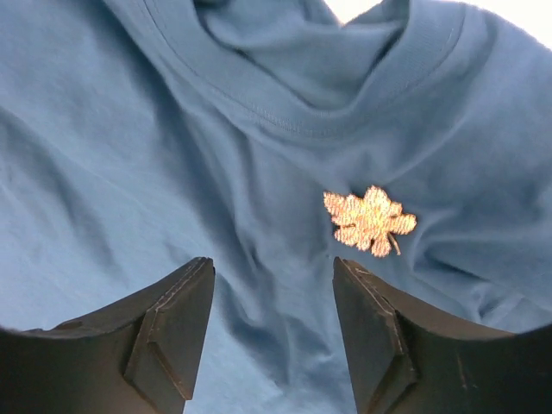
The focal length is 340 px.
Moving sideways, through which edge could the garment at <177, 131> leave the frame only after the longer trip: right or left?
(A) left
(B) right
(B)
Poking the ribbed neckband so it moves away from the image's vertical centre line: left or right side?
(A) right
(B) left
(B)
